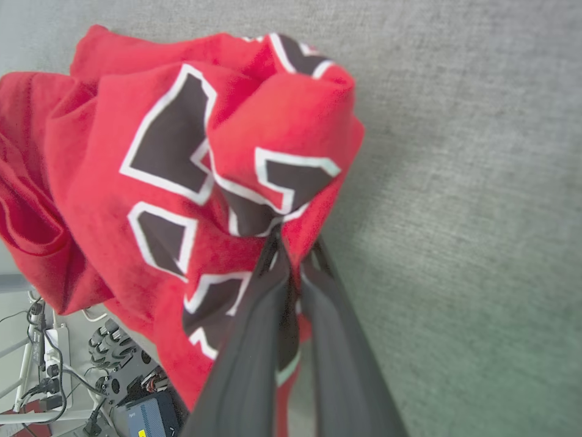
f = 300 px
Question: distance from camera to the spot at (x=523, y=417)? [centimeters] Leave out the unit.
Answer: 8.4

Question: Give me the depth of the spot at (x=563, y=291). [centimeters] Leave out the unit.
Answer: 7.8

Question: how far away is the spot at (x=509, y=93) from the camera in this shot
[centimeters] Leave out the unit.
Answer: 8.3

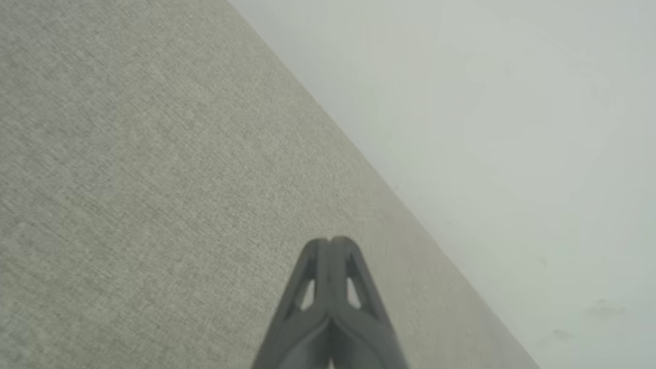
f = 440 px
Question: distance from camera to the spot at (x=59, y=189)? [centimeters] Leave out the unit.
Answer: 17.7

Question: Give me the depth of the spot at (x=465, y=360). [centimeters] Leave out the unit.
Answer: 37.5

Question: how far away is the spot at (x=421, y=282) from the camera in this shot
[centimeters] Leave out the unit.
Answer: 38.6

